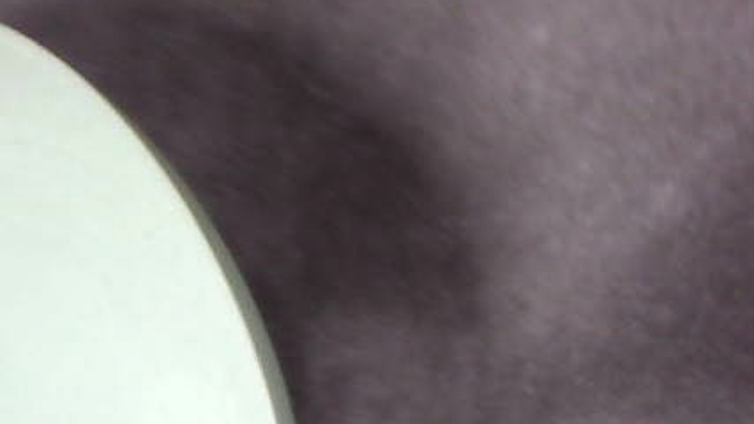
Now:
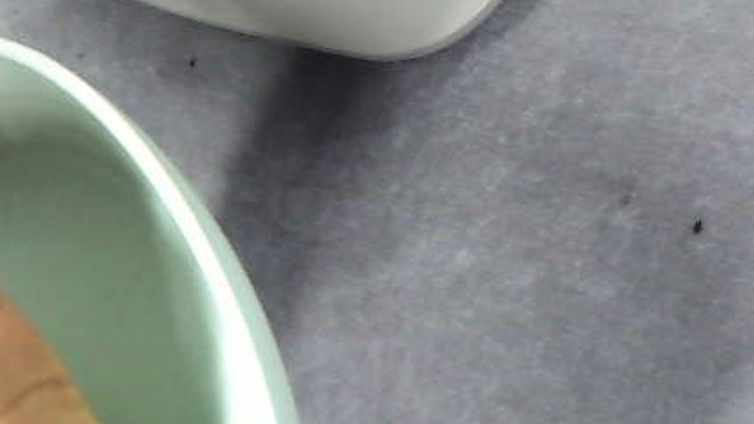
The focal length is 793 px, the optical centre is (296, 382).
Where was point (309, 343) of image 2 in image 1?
[343, 325]
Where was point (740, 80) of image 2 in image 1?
out of view
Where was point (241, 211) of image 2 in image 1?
[227, 57]
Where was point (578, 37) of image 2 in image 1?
out of view
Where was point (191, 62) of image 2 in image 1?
out of view
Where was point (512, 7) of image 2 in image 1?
out of view
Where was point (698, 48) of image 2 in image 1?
out of view
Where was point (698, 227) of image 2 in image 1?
out of view
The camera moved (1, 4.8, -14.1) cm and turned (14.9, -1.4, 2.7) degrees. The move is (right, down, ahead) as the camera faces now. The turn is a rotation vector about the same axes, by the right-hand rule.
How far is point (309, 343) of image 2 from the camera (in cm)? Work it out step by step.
Same point in image 1: (343, 325)
Lens distortion: small
With the camera's turn undone = (343, 325) rotated by (-14.9, 1.4, -2.7) degrees = (366, 530)
Shift in y = 530 - 343 = 187 px
Pixels from centre = 530 - 382 = 148 px
Depth = (focal length · move down - pixels from centre · move ahead) / shift = (793 · 4.8 - 148 · (-14.1)) / 187 = (3806.4 - (-2086.8)) / 187 = 5893.2 / 187 = 31.5 cm
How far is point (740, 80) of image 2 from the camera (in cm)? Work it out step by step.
Same point in image 1: out of view, so can't triangulate
Estimated depth ≈ 25.4 cm
